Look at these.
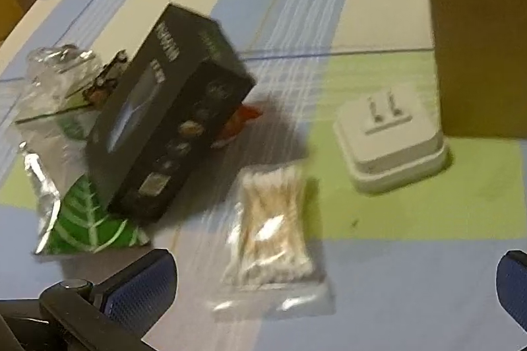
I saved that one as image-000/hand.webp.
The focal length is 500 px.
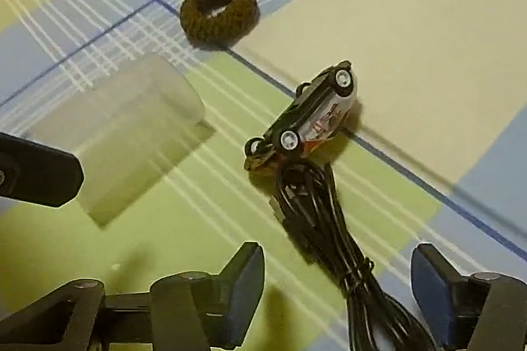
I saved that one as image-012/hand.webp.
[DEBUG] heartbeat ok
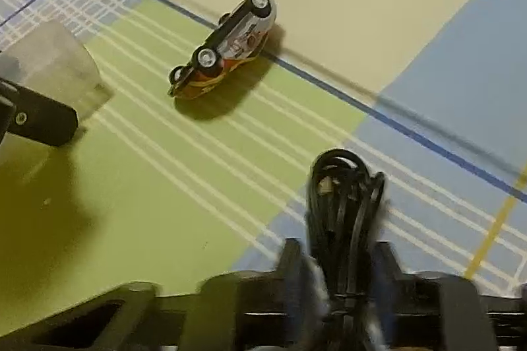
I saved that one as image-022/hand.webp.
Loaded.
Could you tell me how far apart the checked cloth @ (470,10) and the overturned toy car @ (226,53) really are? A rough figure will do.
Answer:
About 5 inches.
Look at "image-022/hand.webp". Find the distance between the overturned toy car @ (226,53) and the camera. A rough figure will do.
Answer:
About 8 inches.
